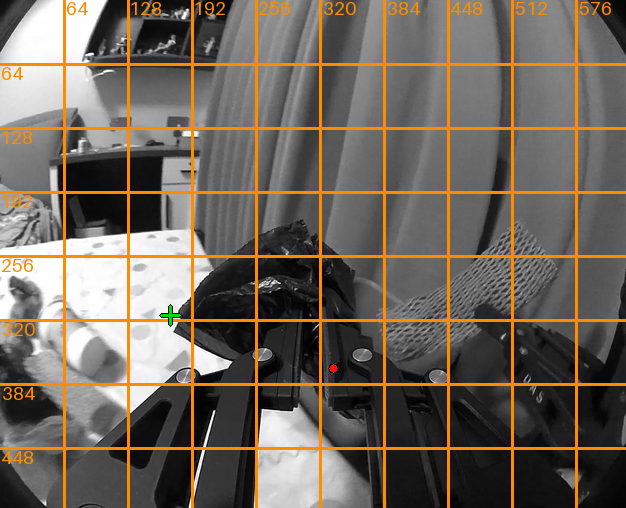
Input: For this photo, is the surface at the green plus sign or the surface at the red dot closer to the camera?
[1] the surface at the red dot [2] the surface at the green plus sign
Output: [1]
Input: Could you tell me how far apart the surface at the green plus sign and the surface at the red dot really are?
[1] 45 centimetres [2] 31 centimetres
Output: [2]
